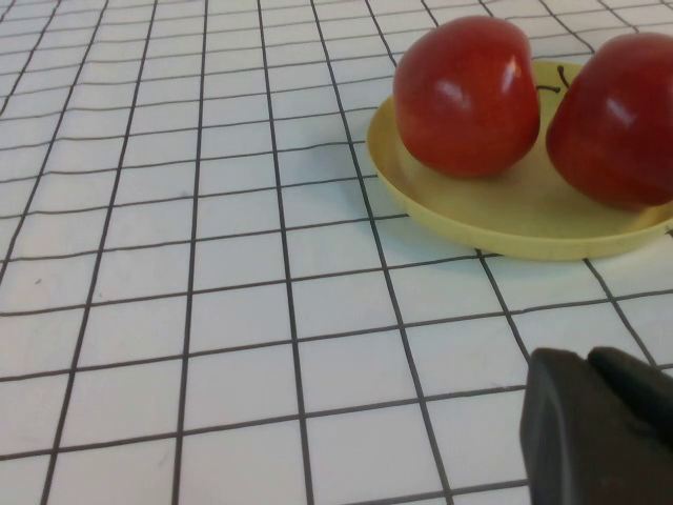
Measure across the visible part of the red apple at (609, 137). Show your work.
Physical span ≈ 7.7 cm
Edges: (609, 41), (609, 204)
Span in pixels = 204 - 41 = 163 px
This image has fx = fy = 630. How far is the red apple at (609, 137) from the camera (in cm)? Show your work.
Depth = focal length · physical span / span in pixels = 630 · 7.7 / 163 = 29.8 cm
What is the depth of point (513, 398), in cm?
25.1
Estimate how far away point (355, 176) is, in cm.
37.0
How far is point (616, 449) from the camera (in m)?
0.080
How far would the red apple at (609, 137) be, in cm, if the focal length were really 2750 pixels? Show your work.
Depth = focal length · physical span / span in pixels = 2750 · 7.7 / 163 = 129.9 cm
